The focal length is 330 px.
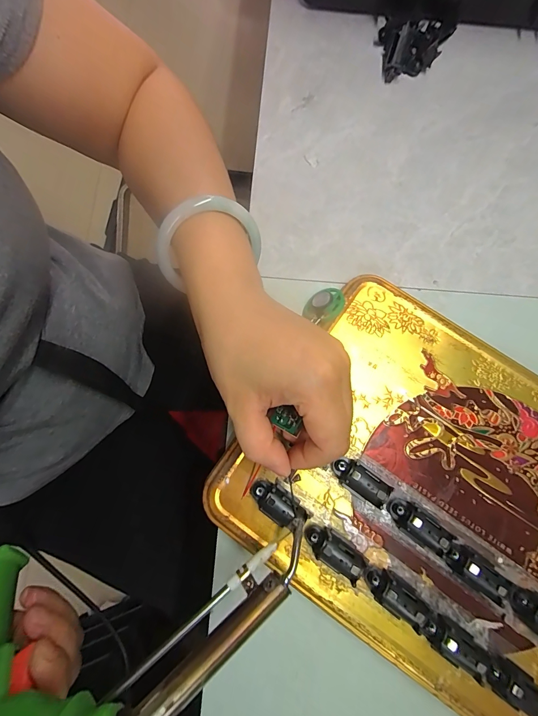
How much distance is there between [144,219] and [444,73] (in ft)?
2.47

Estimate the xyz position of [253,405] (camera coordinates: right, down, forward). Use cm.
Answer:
(-0.8, 2.4, 16.8)

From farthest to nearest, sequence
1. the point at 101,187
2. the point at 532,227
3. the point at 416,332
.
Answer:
the point at 101,187
the point at 532,227
the point at 416,332

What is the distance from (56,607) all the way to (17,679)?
0.03 m

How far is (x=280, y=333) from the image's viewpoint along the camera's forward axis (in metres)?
0.16

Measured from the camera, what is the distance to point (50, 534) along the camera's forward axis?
315 mm

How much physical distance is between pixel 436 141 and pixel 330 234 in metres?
0.13

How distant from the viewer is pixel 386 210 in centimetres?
26.1

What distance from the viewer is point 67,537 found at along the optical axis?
0.32 meters

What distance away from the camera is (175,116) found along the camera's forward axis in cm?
23.5

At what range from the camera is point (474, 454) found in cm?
20.5

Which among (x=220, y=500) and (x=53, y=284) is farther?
(x=53, y=284)

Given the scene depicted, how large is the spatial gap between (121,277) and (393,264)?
0.948 feet

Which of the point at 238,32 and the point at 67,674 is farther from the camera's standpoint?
the point at 238,32

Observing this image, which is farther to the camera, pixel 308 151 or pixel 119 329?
pixel 119 329

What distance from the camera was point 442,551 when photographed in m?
0.18

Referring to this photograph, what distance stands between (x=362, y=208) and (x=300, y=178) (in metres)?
0.05

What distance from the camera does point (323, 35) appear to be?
0.985 feet

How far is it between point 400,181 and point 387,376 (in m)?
0.16

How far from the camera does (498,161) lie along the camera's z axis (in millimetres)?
271

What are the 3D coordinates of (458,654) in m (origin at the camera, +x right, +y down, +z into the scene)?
(0.099, 0.155, 0.174)

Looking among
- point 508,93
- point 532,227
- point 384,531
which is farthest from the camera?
point 508,93

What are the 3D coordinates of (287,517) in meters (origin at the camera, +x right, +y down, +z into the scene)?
(0.010, 0.089, 0.186)
